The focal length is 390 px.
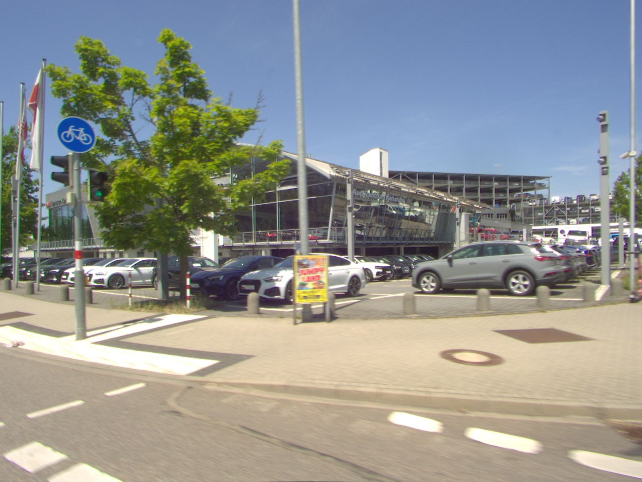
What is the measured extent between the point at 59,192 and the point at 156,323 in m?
69.7

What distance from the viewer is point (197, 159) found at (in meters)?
9.55

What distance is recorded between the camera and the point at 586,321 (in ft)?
25.3

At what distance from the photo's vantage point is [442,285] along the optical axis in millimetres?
13169

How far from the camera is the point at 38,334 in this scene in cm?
712

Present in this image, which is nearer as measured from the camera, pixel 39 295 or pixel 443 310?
pixel 443 310

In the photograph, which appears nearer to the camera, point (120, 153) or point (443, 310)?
point (443, 310)

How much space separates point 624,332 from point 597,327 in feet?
1.27

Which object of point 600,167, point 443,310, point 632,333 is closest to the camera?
point 632,333

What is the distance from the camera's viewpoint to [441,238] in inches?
1896

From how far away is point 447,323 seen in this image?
7509mm

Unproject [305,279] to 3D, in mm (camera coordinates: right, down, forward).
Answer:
(-296, 696, 7362)

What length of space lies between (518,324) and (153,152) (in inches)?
317

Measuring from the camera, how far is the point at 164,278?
12.4m

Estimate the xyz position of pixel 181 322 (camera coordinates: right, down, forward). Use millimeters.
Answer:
(-2793, 1556, 7718)

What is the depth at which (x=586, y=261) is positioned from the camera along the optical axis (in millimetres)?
17968

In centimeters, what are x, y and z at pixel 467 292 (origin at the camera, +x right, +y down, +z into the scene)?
(514, 173, 1403)

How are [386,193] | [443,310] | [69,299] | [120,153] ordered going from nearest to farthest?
[443,310], [120,153], [69,299], [386,193]

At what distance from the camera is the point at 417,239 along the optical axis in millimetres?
41569

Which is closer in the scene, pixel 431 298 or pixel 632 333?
pixel 632 333

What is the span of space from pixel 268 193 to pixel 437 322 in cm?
521

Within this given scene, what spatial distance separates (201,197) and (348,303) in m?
4.93

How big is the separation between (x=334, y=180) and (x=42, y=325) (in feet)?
75.5
